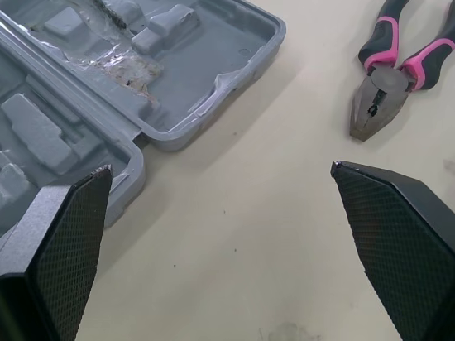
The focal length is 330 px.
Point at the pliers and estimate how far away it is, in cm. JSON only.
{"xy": [380, 97], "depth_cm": 19.4}
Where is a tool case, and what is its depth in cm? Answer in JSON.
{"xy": [53, 88], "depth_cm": 20.3}
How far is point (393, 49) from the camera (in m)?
0.21
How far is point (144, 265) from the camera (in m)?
0.16
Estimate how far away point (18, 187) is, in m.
0.17
